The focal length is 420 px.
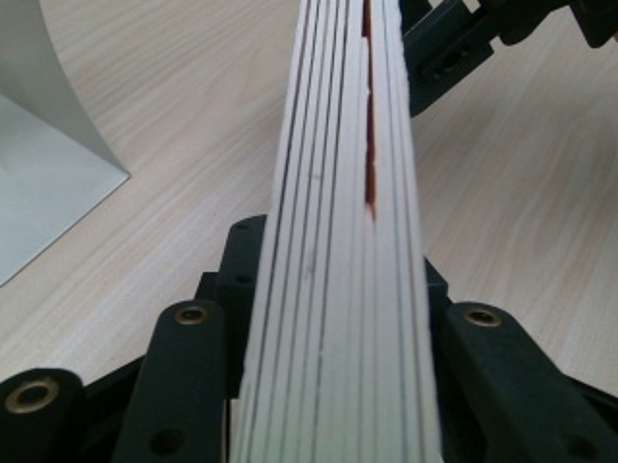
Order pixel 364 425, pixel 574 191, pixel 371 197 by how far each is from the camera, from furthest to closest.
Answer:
pixel 574 191 → pixel 371 197 → pixel 364 425

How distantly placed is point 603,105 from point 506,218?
5.25 inches

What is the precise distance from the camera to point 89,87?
241 mm

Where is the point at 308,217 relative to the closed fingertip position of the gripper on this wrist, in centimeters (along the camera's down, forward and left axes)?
(-1.0, -3.8, 0.1)

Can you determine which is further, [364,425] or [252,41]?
[252,41]

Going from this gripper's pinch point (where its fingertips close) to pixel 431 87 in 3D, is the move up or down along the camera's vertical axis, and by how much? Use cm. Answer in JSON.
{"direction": "up", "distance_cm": 5.8}

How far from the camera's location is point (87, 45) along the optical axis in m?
0.264

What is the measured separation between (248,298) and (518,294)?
0.515ft

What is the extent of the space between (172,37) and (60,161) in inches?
4.89

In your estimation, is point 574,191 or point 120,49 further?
point 120,49

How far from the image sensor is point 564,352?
184 millimetres

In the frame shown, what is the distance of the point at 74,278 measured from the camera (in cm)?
17.4

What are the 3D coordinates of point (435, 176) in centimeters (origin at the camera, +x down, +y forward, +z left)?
(-3.0, 23.2, -6.8)

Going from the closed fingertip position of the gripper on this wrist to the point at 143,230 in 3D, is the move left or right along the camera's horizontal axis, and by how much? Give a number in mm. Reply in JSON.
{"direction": "left", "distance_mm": 78}

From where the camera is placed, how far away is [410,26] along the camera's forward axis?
0.190 meters

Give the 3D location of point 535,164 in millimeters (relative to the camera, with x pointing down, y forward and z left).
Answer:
(-38, 246, -127)

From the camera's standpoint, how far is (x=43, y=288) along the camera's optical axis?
170 millimetres

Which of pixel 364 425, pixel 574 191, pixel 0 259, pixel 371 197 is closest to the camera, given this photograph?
pixel 364 425

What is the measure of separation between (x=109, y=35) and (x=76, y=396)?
0.924ft

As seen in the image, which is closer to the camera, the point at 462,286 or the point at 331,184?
the point at 331,184

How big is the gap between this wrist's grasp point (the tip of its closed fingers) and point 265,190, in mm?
106

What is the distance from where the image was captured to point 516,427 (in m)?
0.055

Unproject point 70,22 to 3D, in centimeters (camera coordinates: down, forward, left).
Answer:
(-14.5, 27.6, 16.5)

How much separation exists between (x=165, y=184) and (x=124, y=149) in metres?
0.034

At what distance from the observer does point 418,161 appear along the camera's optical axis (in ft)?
0.778

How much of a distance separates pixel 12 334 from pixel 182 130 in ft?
0.430

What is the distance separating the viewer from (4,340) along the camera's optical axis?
15.6 cm
